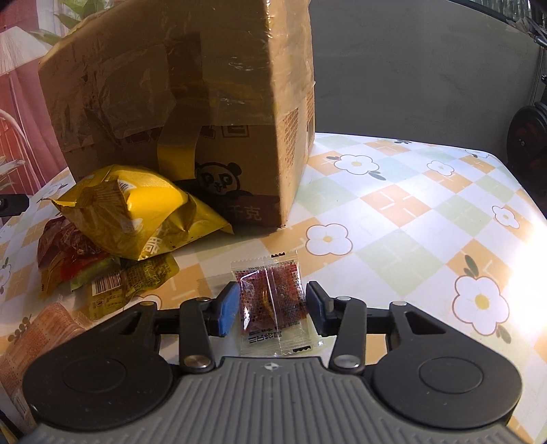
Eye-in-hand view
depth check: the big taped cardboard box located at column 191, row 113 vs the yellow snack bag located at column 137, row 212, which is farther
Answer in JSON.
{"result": "big taped cardboard box"}
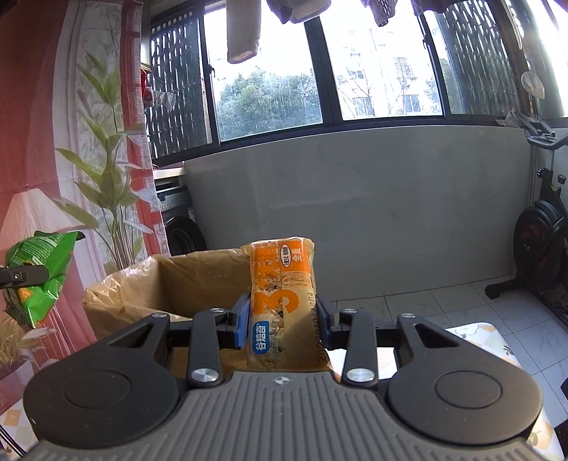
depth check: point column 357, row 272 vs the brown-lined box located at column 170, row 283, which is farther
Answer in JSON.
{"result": "point column 357, row 272"}
